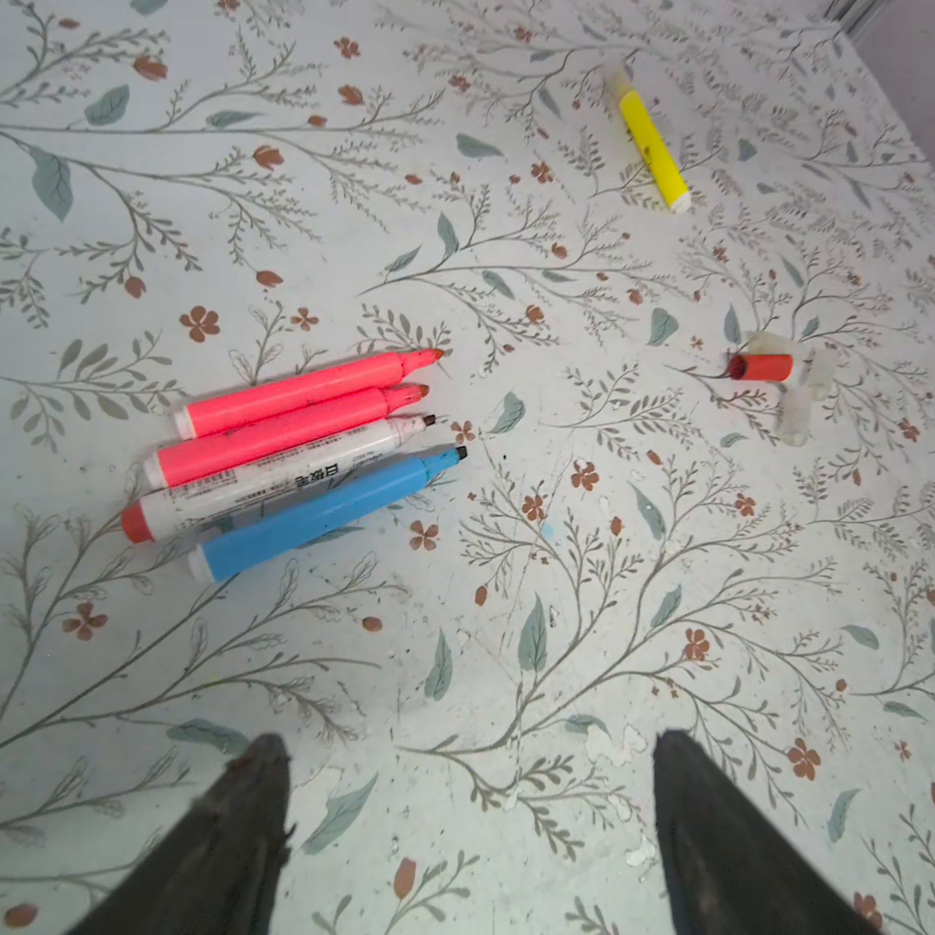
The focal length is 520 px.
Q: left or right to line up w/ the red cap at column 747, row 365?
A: Right.
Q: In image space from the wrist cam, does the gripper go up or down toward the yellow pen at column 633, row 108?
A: Up.
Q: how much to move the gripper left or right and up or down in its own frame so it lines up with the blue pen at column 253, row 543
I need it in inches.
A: Left: 3.3 inches / down: 1.1 inches.
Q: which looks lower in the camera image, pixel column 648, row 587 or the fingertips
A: The fingertips.
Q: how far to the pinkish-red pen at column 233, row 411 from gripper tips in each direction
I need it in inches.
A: Left: 3.9 inches / up: 0.3 inches / forward: 5.6 inches.
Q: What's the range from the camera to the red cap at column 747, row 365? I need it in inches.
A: 12.9 inches.
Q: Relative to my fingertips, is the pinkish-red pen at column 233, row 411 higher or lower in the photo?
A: Higher.
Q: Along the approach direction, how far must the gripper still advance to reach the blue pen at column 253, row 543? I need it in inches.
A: 4.2 inches.
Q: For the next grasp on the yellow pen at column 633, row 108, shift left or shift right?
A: Right.
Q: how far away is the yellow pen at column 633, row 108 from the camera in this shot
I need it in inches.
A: 15.5 inches.
